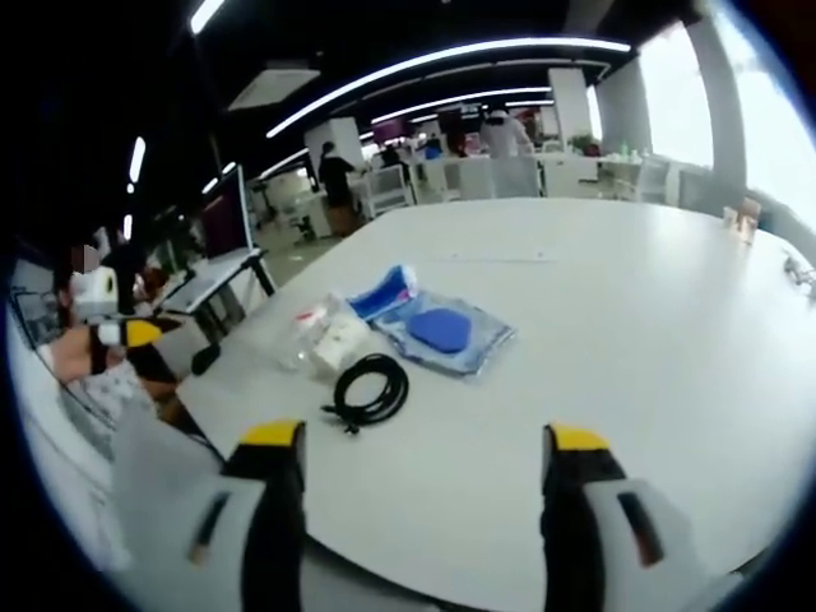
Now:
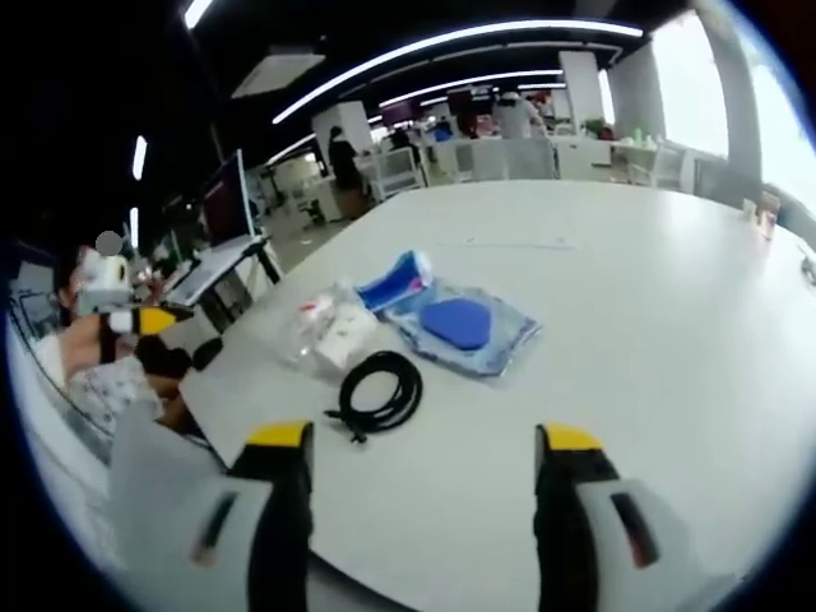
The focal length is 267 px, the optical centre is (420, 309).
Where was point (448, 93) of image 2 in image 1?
[438, 111]
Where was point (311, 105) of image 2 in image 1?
[305, 120]
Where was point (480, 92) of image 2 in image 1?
[469, 110]
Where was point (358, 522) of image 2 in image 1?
[351, 505]
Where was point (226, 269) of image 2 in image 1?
[225, 280]
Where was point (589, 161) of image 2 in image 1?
[576, 177]
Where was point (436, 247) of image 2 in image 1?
[423, 262]
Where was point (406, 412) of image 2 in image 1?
[394, 407]
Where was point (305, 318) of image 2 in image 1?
[301, 325]
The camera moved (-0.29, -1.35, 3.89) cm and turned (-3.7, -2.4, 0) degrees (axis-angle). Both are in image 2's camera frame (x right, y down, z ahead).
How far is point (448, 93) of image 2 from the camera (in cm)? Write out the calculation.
Same point in image 1: (438, 111)
Lens distortion: too large to triangulate
Estimated depth ≈ 248.3 cm
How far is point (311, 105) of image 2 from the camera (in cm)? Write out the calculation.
Same point in image 1: (305, 120)
Lens distortion: too large to triangulate
Estimated depth ≈ 417.1 cm
